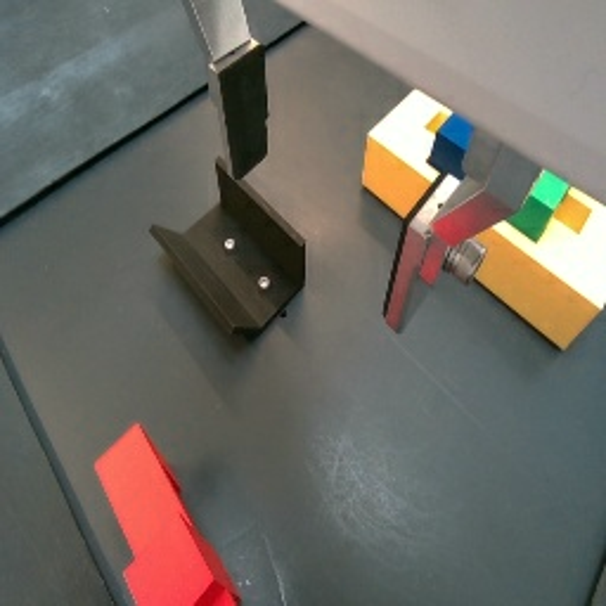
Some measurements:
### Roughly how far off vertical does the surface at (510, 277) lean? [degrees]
0°

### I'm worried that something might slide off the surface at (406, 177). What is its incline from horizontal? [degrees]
90°

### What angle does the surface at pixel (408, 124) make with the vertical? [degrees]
90°

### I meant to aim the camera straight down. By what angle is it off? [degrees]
34°

